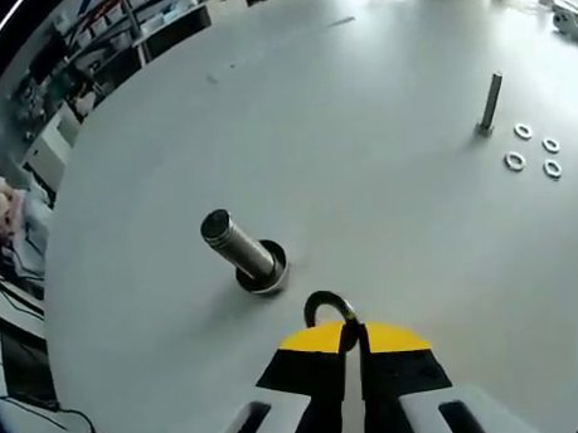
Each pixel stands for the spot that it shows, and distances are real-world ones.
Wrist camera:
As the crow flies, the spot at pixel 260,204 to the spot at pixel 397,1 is 61 centimetres.
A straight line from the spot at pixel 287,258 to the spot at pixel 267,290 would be 3 centimetres long.
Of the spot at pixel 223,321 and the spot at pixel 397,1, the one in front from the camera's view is the spot at pixel 223,321.
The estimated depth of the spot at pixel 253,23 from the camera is 57 centimetres.
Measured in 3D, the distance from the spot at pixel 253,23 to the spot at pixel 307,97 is 50 centimetres.
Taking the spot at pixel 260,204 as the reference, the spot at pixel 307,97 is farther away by 6 centimetres.
